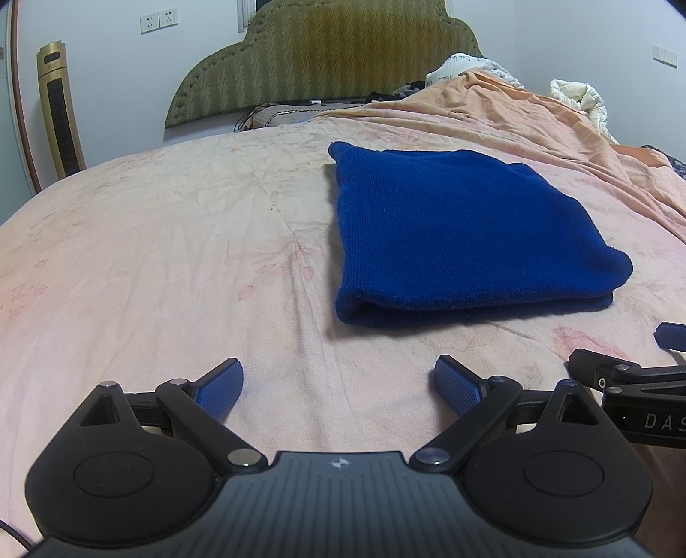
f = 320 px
### Which one is deeper in the image, the headboard at (317, 60) or the point at (141, 71)? Use a full sentence.
Between the headboard at (317, 60) and the point at (141, 71), the one that lies farther from the camera is the headboard at (317, 60).

### Which one is deeper in the image, the blue garment at (463, 232) or the point at (280, 349)? Use a full sentence.
Between the blue garment at (463, 232) and the point at (280, 349), the one that lies farther from the camera is the blue garment at (463, 232).

### Which one is deeper in the image, the point at (466, 323) or the bed at (150, 241)? Use a full sentence.
Between the point at (466, 323) and the bed at (150, 241), the one that lies farther from the camera is the bed at (150, 241).

### Which one is deeper in the image, the point at (169, 280) or the point at (204, 111)? Use a full sentence.
Between the point at (169, 280) and the point at (204, 111), the one that lies farther from the camera is the point at (204, 111).

### camera to the point at (497, 334) distance pls
Use a full sentence.
The range from the camera to the point at (497, 334) is 17.3 centimeters.

### Quick one: depth of the point at (180, 309)? Use a full sentence.
From where the picture was taken, the point at (180, 309) is about 19.6 centimeters away.

